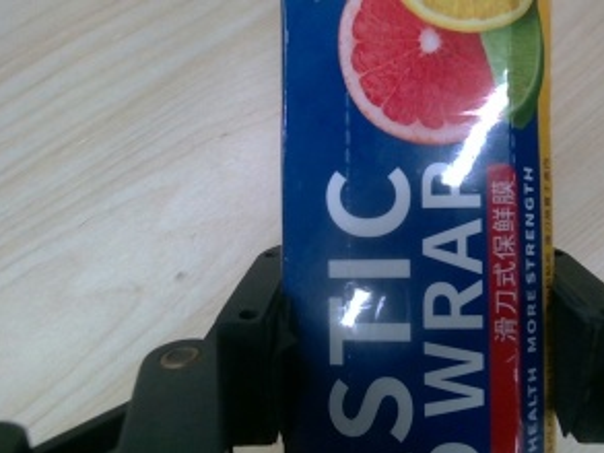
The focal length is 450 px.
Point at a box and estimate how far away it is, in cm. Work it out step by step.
Position in the image: (417, 248)
Opposite edges: (283, 248), (549, 245)
Apparent size = sqrt((549 - 283)^2 + (248 - 245)^2) = 266 px
Physical size: about 4.2 cm
Distance from the camera = focal length * physical size / apparent size = 450 * 4.2 / 266 = 7.1 cm
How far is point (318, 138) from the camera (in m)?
0.07
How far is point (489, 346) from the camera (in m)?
0.07
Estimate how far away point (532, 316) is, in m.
0.07
